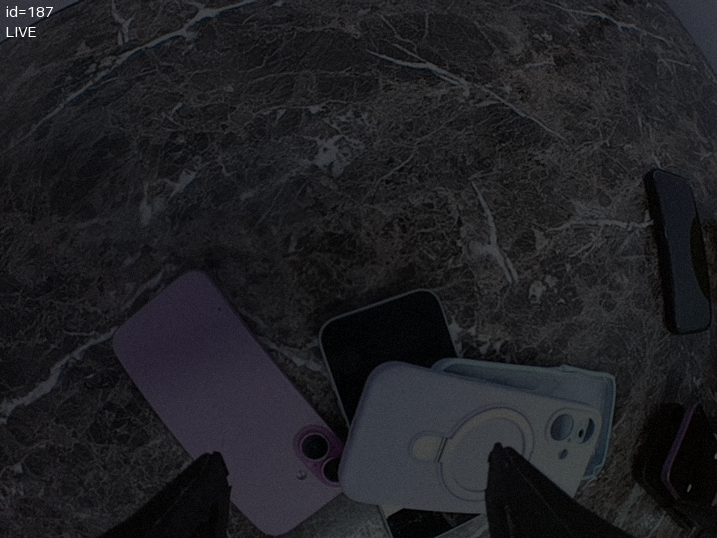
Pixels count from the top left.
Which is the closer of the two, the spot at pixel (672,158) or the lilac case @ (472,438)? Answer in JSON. {"value": "lilac case @ (472,438)"}
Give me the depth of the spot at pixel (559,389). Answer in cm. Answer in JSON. {"value_cm": 20.4}
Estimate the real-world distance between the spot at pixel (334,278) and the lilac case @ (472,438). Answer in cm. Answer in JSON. {"value_cm": 11.4}
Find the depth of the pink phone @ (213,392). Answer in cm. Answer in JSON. {"value_cm": 18.6}
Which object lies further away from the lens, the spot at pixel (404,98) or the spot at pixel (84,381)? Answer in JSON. {"value": "spot at pixel (404,98)"}
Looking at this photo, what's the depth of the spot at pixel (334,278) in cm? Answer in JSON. {"value_cm": 21.5}
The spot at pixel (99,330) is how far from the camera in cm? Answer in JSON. {"value_cm": 18.8}
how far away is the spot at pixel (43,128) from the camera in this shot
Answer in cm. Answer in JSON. {"value_cm": 20.2}
